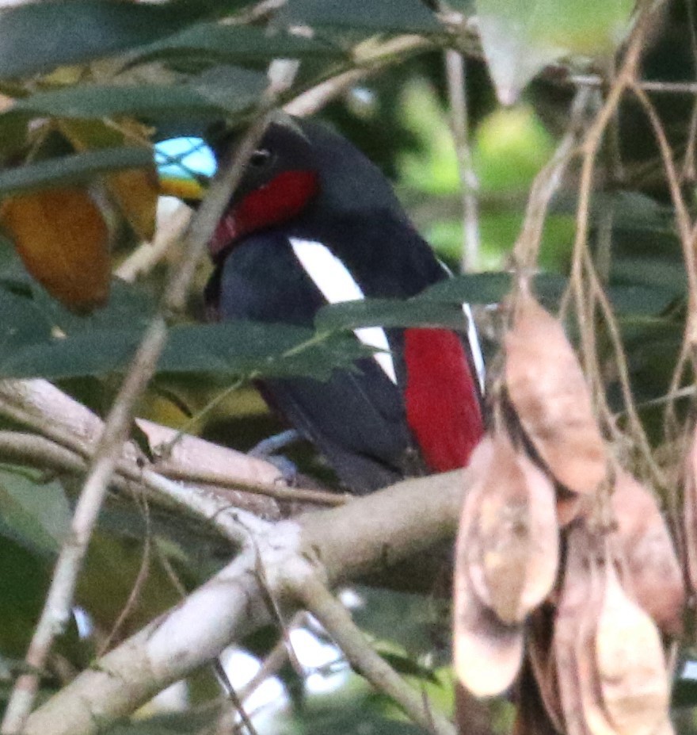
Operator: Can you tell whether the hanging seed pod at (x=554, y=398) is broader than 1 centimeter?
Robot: Yes
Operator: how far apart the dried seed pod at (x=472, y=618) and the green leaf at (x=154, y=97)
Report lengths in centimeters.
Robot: 31.5
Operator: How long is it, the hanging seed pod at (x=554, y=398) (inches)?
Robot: 3.0
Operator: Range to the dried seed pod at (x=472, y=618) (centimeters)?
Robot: 92.0
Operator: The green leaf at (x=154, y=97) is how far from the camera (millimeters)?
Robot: 1111
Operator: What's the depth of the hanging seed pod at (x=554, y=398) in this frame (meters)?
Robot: 0.929
